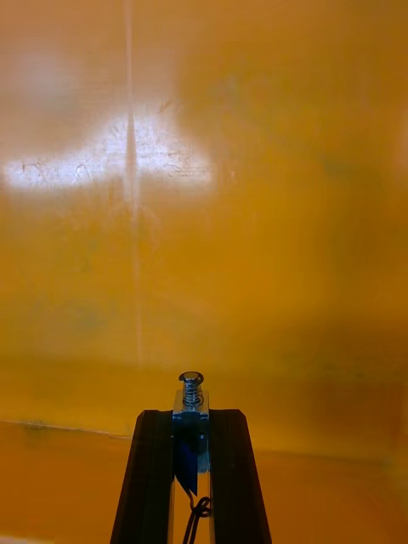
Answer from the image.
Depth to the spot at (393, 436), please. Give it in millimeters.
Its depth is about 191 millimeters.
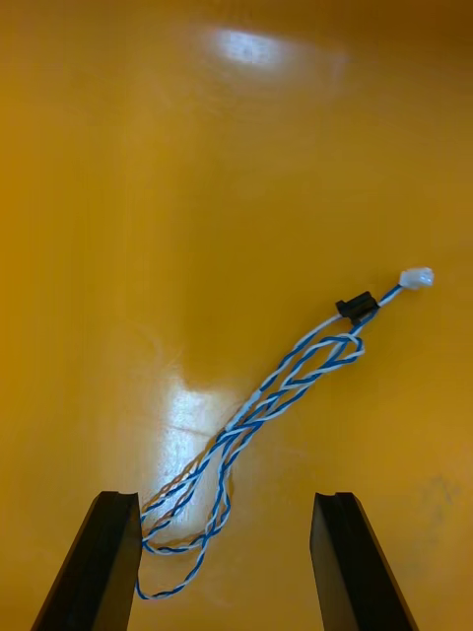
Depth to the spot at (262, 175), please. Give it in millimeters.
Its depth is about 121 millimeters.
